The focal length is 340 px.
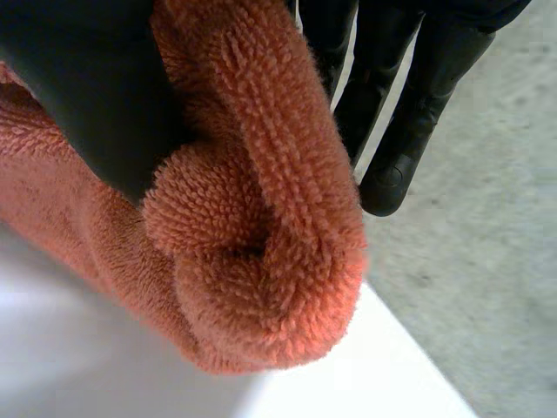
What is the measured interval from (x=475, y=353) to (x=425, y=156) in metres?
0.302

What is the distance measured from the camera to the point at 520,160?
0.487m

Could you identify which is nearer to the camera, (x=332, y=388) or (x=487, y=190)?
(x=332, y=388)

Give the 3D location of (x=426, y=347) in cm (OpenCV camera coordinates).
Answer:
(22.9, 21.3, 51.6)

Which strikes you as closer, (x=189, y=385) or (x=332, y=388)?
(x=189, y=385)

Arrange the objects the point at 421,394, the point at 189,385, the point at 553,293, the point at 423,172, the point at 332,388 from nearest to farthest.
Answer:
the point at 189,385, the point at 332,388, the point at 421,394, the point at 553,293, the point at 423,172

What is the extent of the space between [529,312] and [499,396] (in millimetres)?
123

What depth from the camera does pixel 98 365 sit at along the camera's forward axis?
14.6 cm

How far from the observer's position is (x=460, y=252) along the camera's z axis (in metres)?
0.510

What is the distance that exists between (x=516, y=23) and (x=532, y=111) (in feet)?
0.462

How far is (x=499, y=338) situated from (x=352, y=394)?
1.074 feet

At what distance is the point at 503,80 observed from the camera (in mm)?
511

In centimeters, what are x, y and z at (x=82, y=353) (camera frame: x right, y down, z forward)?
(-8.2, 6.2, 14.4)

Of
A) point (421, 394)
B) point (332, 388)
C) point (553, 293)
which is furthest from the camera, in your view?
point (553, 293)

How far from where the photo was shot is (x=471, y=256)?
502 millimetres

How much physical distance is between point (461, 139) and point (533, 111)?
0.097 m

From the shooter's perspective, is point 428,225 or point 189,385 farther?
point 428,225

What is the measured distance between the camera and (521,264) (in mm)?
471

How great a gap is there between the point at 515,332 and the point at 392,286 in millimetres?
170

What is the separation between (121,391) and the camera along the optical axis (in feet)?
0.475

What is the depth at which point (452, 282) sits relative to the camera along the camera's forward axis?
51.0 centimetres

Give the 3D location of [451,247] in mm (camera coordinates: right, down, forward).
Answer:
(266, 63, 517)

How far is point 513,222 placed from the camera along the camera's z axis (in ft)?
1.582
